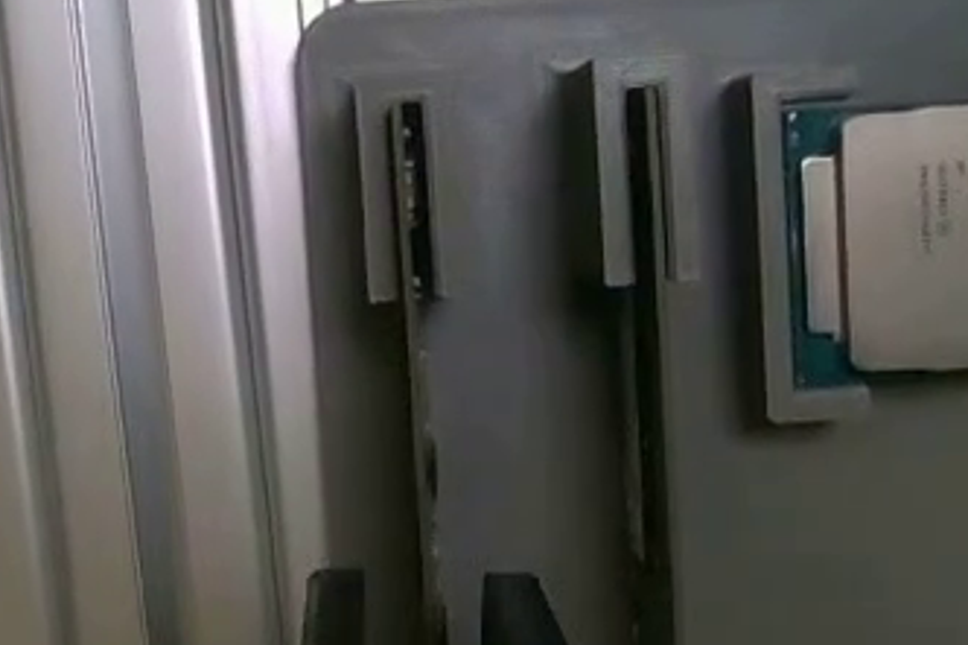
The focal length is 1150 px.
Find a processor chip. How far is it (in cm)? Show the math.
Location: (960, 275)
Edge pixels: (951, 106), (967, 365)
Apparent size = √((967 - 951)² + (365 - 106)²) = 259 px
True size ≈ 4.2 cm
Distance from the camera = focal length × true size / apparent size = 1150 × 4.2 / 259 = 18.6 cm
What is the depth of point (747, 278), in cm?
19.7
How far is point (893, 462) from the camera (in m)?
0.20
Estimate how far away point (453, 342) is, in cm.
20.0
